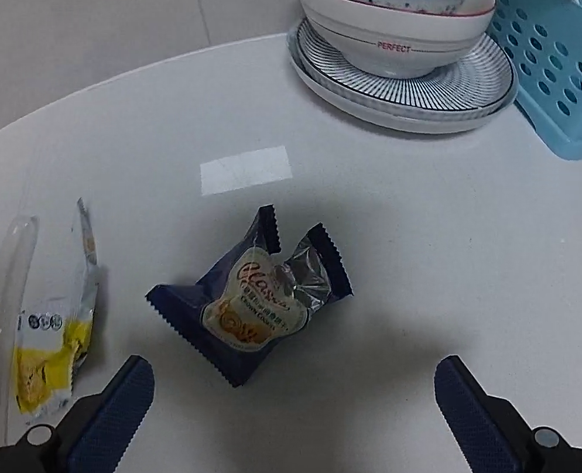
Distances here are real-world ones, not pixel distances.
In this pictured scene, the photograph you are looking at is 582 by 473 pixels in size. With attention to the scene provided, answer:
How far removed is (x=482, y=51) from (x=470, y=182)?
13.9 centimetres

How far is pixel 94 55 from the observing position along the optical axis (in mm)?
291

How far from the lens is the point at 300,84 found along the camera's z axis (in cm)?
28.8

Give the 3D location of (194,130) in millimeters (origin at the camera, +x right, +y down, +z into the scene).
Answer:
(-76, -85, 272)

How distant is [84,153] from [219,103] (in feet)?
0.42

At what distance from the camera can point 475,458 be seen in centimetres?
7.2

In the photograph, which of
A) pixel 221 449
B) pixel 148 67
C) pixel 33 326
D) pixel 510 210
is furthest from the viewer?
pixel 148 67

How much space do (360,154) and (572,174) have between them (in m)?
0.19

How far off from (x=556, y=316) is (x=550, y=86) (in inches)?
7.24

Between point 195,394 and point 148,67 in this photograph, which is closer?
point 195,394

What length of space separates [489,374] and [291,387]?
115mm

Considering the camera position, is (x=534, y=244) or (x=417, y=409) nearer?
(x=417, y=409)

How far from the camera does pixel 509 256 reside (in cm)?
20.7

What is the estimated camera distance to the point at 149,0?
0.855 feet

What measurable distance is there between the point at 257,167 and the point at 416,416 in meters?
0.19

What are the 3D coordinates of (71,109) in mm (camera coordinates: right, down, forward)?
(-226, -136, 309)

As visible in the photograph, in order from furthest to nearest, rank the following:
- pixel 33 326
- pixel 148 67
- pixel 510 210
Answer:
1. pixel 148 67
2. pixel 510 210
3. pixel 33 326

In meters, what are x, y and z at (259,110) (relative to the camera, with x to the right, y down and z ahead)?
(-0.025, -0.101, 0.276)

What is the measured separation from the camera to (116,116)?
0.958ft

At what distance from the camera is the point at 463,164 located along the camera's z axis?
0.793 feet

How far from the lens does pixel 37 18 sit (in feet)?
0.75

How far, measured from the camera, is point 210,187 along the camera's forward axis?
0.803 ft

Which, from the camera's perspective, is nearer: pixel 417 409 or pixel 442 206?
pixel 417 409
